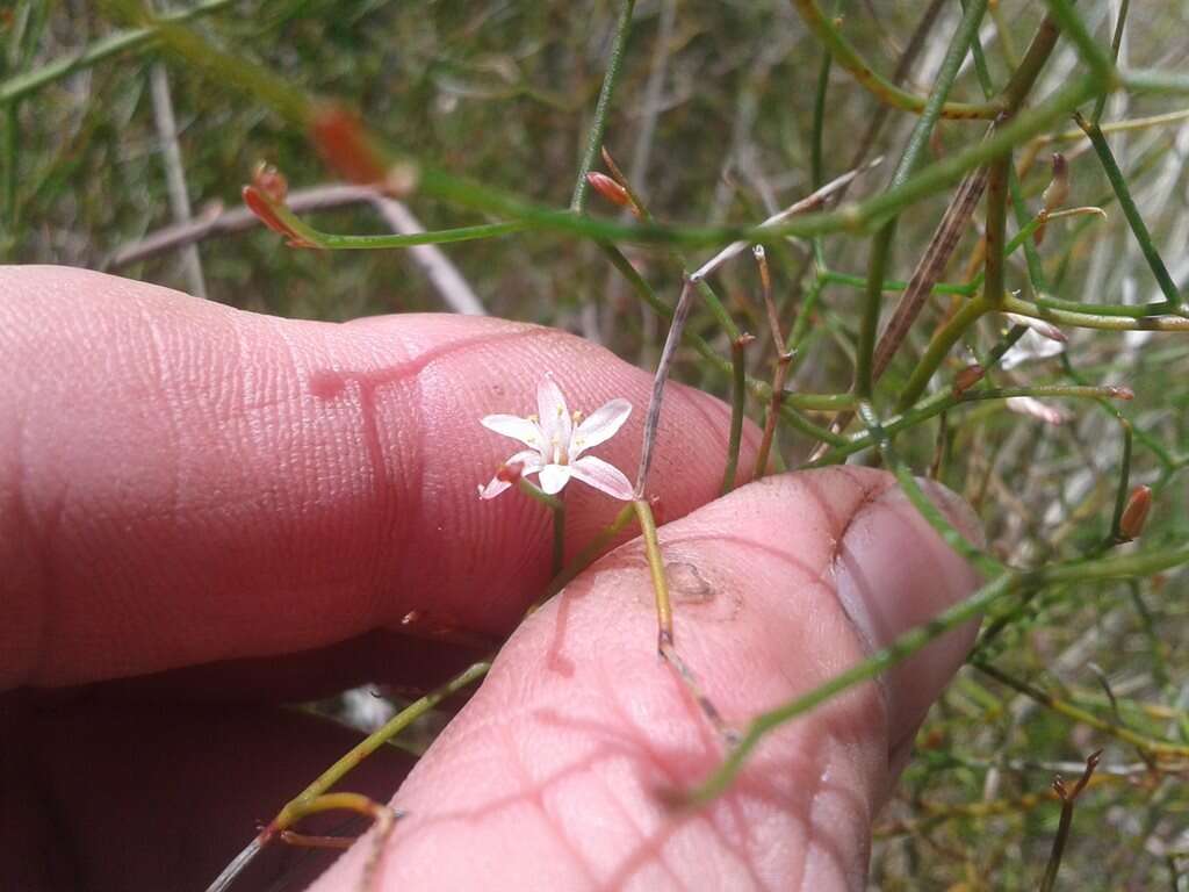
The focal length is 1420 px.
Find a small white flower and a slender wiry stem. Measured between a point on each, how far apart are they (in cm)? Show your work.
Small white flower: pixel (561, 444), depth ≈ 10.4 cm
Slender wiry stem: pixel (665, 623), depth ≈ 8.7 cm
Offset across the image ≈ 1.3 cm
Depth offset = 10.4 - 8.7 = 1.7 cm
Distance = sqrt(offset across the image^2 + depth offset^2) = sqrt(1.3^2 + 1.7^2) = 2.1 cm
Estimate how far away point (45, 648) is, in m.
0.109
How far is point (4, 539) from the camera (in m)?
0.102
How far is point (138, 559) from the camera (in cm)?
10.6
